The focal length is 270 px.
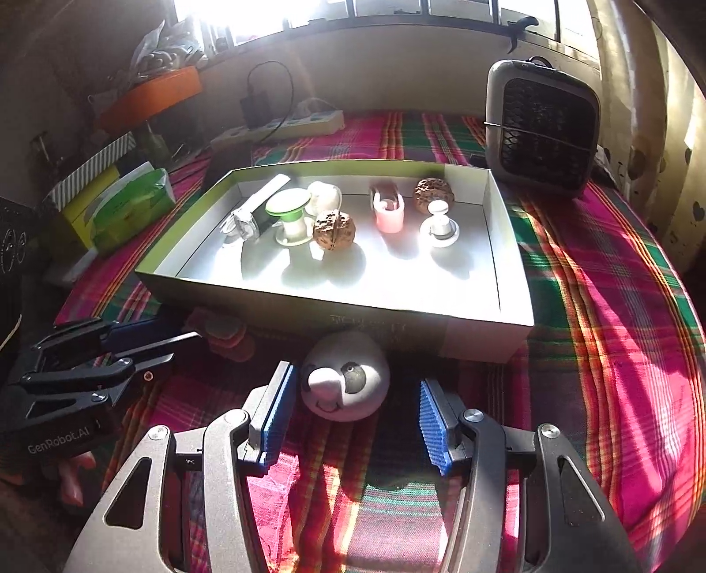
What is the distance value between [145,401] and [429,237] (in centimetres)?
21.5

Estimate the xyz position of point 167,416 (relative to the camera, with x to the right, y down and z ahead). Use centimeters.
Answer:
(-10.8, 7.1, 12.1)

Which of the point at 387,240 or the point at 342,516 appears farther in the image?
the point at 387,240

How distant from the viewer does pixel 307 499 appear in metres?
0.093

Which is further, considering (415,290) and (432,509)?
(415,290)

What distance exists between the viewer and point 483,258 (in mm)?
165

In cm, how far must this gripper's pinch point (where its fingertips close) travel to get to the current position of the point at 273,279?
8.5

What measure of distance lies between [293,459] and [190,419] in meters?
0.065

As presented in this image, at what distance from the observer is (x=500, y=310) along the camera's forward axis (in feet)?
0.450

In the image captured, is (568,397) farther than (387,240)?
No

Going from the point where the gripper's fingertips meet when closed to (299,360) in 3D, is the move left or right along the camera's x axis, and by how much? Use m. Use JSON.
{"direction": "left", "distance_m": 0.028}

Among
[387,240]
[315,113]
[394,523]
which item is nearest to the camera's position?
[394,523]

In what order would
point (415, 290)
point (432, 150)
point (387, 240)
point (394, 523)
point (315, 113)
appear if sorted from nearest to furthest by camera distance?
point (394, 523), point (415, 290), point (387, 240), point (432, 150), point (315, 113)

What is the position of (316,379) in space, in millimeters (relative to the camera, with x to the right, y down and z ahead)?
(-14, 34, 106)

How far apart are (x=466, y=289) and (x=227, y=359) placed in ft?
0.480

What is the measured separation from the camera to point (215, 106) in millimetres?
467

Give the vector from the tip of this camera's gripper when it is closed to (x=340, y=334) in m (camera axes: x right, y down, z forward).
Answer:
(-0.006, -0.019, -0.009)

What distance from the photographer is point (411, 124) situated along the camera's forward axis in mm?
379

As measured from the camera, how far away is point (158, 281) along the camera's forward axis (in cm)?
14.7

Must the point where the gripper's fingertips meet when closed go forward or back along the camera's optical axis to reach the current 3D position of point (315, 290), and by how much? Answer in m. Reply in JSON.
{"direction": "forward", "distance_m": 0.036}

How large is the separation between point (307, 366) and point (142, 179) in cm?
35.1

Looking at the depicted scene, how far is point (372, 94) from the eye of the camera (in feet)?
1.419

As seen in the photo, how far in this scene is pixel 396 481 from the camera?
0.095m

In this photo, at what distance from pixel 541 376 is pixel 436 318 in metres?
0.074

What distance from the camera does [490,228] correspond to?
176 millimetres

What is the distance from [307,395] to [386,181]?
0.179 meters

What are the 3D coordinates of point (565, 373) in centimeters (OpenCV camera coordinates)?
(11.7, 4.2, 10.9)
